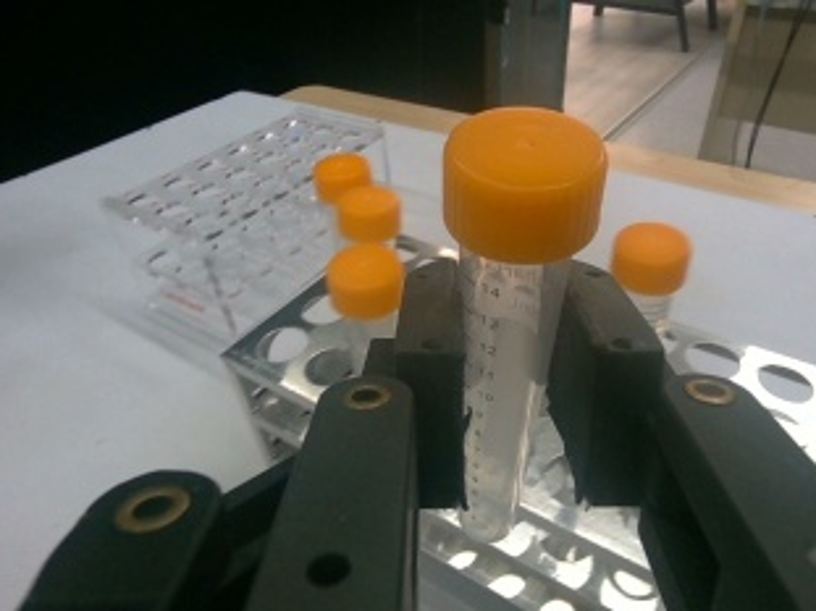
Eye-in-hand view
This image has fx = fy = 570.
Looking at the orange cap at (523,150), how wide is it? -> About 1.8cm, judging by the image.
